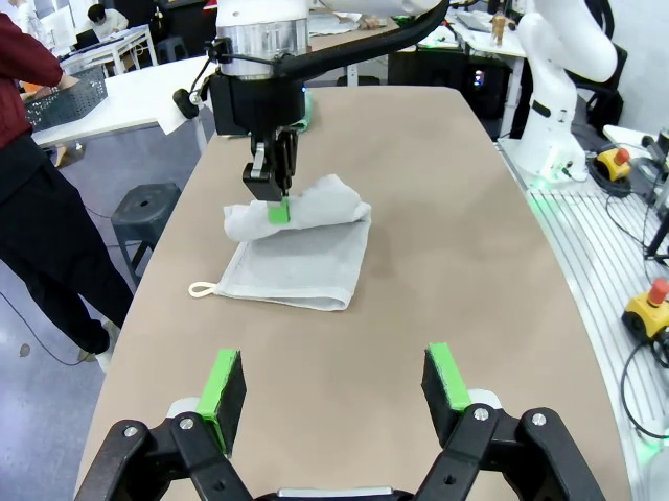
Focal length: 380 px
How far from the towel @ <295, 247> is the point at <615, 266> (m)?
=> approx 0.660 m
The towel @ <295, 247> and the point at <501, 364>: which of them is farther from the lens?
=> The more distant is the towel @ <295, 247>.
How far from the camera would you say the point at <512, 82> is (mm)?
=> It's roughly 1859 mm from the lens.
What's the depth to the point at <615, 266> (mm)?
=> It's 647 mm away.
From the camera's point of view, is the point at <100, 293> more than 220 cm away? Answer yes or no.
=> no
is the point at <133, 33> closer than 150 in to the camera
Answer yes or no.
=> yes
